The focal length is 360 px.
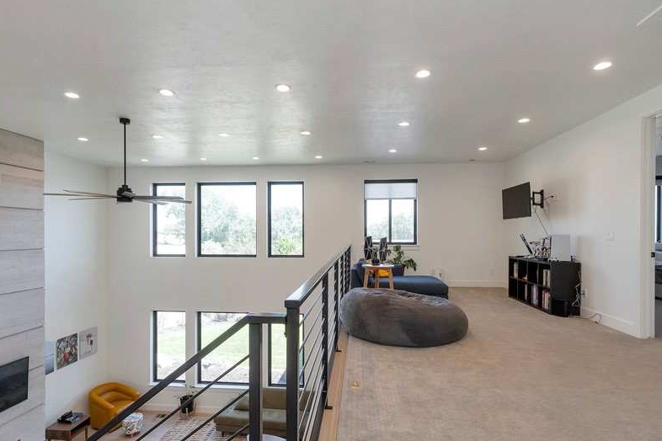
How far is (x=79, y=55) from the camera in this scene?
106 inches

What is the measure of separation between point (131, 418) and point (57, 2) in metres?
7.36

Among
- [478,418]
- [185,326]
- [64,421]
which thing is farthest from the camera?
[185,326]

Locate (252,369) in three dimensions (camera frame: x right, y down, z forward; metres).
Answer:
(-0.26, 0.48, 1.13)

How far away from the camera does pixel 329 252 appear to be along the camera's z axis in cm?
759

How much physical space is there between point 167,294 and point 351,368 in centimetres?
586

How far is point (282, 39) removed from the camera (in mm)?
2610

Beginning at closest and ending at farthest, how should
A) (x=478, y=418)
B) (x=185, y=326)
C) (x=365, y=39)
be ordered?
(x=478, y=418) → (x=365, y=39) → (x=185, y=326)

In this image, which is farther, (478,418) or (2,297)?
(2,297)

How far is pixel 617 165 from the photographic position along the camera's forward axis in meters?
4.49

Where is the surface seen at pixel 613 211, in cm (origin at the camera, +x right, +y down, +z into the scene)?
(318, -8, 453)

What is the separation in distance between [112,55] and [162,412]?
7107mm

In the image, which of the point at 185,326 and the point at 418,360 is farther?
the point at 185,326

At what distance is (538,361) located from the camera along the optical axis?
3.21 metres

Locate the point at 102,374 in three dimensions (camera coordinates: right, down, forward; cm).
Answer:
(-488, 329, 710)

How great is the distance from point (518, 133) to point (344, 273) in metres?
3.15

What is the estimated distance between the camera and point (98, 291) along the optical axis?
716 cm

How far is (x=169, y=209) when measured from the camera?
25.4ft

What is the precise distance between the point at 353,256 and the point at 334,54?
17.1 ft

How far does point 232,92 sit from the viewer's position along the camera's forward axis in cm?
354

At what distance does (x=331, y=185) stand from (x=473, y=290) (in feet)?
11.1

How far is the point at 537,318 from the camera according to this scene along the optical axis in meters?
4.83

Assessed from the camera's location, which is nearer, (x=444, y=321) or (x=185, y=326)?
(x=444, y=321)
